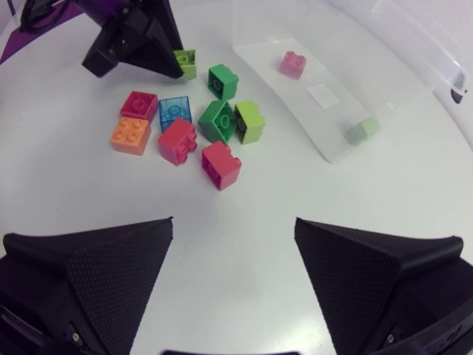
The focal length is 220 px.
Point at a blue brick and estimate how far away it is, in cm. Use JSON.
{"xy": [173, 106], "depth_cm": 21.9}
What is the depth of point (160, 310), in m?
0.152
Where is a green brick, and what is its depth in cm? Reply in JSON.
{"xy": [218, 119], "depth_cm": 21.1}
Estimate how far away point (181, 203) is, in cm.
19.8
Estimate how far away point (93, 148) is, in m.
0.208
